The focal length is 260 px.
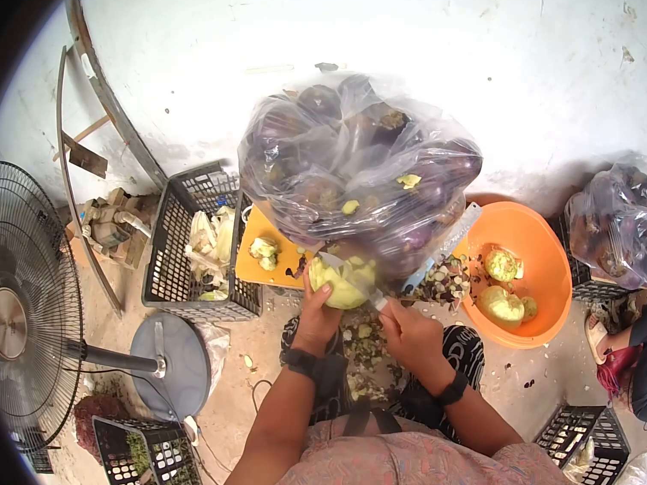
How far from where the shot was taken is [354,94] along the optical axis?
489 mm

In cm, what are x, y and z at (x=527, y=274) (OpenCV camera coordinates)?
(78.5, 11.7, 79.3)

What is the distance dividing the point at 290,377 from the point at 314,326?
8.8cm

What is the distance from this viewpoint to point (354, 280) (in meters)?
0.373

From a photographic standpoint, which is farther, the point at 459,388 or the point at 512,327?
the point at 512,327

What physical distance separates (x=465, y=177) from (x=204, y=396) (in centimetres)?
96.6

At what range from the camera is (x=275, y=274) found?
628mm

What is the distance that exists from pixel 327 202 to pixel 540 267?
870 millimetres

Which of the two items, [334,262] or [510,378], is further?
[510,378]

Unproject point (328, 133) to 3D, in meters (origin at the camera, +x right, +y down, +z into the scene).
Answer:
(0.002, -0.194, 0.440)

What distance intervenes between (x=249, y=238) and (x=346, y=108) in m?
0.397

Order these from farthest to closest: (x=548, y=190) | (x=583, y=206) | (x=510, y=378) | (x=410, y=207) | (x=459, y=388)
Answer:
(x=548, y=190) → (x=510, y=378) → (x=583, y=206) → (x=410, y=207) → (x=459, y=388)

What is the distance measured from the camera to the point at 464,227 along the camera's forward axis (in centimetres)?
62.7

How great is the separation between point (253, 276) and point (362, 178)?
1.209 feet

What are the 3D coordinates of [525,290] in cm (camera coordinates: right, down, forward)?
(77.1, 18.0, 78.7)

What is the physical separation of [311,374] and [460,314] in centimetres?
67.9

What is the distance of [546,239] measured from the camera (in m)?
0.701

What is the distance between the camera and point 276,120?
0.428 metres

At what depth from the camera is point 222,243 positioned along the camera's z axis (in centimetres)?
91.7

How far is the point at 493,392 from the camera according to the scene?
652 millimetres

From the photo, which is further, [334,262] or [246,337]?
[246,337]

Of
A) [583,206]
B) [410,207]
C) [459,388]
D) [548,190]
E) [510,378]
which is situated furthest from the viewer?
[548,190]

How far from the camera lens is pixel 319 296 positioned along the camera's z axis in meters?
0.385
